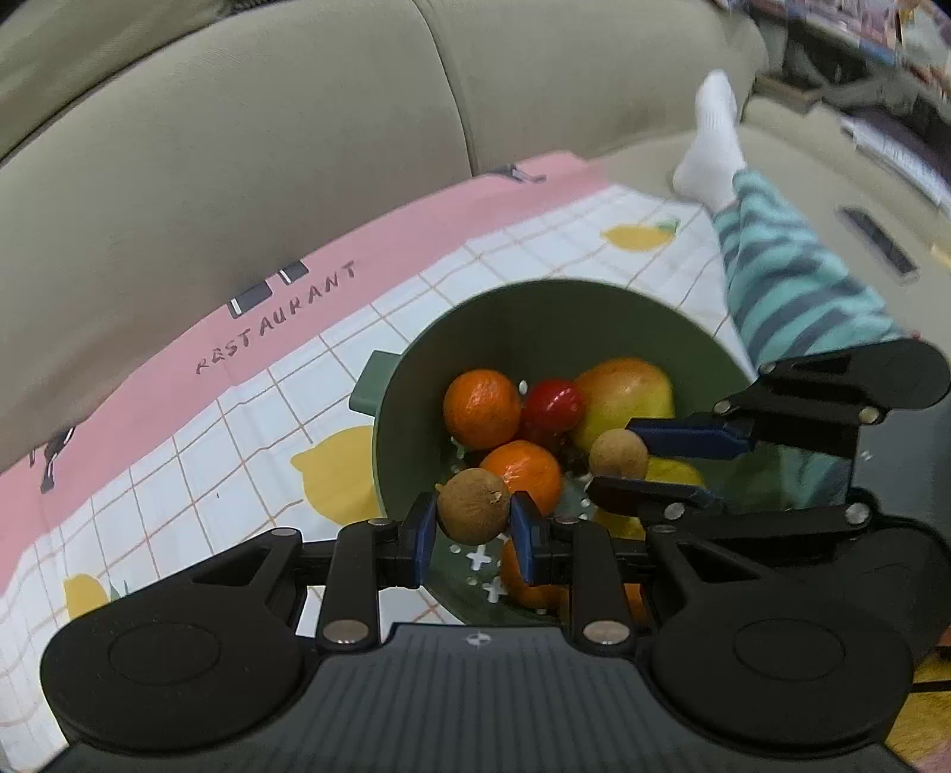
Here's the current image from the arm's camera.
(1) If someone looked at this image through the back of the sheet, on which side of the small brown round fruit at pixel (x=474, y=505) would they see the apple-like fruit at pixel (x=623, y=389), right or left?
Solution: left
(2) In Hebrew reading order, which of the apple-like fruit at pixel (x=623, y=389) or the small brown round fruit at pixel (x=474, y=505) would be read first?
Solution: the apple-like fruit
